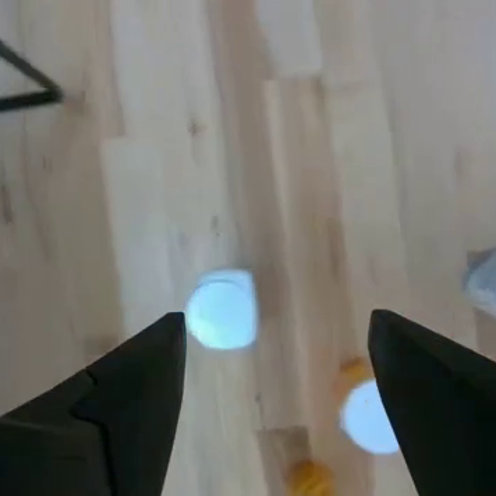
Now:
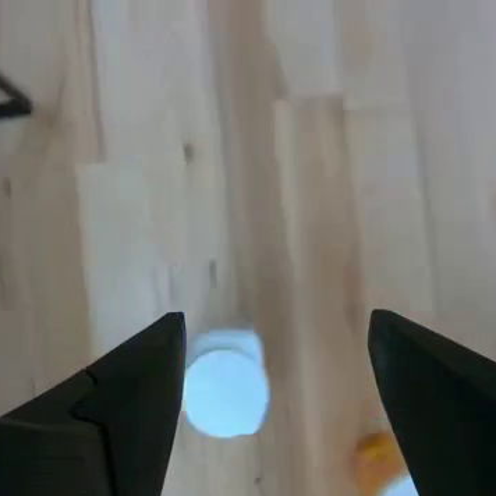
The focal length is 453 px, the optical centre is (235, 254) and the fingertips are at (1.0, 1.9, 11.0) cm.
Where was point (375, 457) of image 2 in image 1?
[351, 376]
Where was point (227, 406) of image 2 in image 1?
[225, 324]
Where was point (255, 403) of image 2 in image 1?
[248, 323]
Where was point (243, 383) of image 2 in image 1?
[238, 310]
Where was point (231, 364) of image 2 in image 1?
[228, 293]
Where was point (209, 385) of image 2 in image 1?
[211, 310]
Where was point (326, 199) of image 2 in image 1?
[311, 163]
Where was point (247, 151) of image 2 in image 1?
[242, 124]
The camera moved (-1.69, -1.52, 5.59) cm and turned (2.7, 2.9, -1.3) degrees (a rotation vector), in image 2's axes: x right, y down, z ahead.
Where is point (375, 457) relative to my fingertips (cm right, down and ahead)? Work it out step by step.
In image 1: (351, 376)
Lens distortion: small
Without the rotation = (351, 376) rotated by (-2.7, -2.9, 1.3) degrees = (325, 400)
Shift in y = 400 - 457 = -57 px
Pixels from centre = 400 - 254 = 146 px
Depth = (focal length * move down - pixels from centre * move ahead) / shift = (453 * (-1.52) - 146 * 5.59) / (-57) = (-688.56 - 816.14) / (-57) = -1504.7 / (-57) = 26.4 cm
Right of the camera = (x - centre x) * depth / focal length = (375 - 235) * 26.4 / 453 = 8.2 cm
Down from the camera = (y - centre y) * depth / focal length = (457 - 254) * 26.4 / 453 = 11.8 cm
From the fingertips = (right, down, depth) - fingertips = (8.2, 11.8, 26.4) - (1.0, 1.9, 11.0) = (7.2, 9.9, 15.4) cm
Is that point where the fingertips would close? no
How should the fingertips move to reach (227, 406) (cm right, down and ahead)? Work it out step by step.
In image 1: (225, 324)
Lens distortion: small
Without the rotation = (225, 324) rotated by (-2.7, -2.9, 1.3) degrees = (200, 346)
Shift in y = 346 - 406 = -60 px
Pixels from centre = 346 - 254 = 92 px
Depth = (focal length * move down - pixels from centre * move ahead) / shift = (453 * (-1.52) - 92 * 5.59) / (-60) = (-688.56 - 514.28) / (-60) = -1202.84 / (-60) = 20.0 cm
Right of the camera = (x - centre x) * depth / focal length = (227 - 235) * 20.0 / 453 = -0.4 cm
Down from the camera = (y - centre y) * depth / focal length = (406 - 254) * 20.0 / 453 = 6.7 cm
From the fingertips = (right, down, depth) - fingertips = (-0.4, 6.7, 20.0) - (1.0, 1.9, 11.0) = (-1.4, 4.8, 9.0) cm
Is that point where the fingertips would close? no
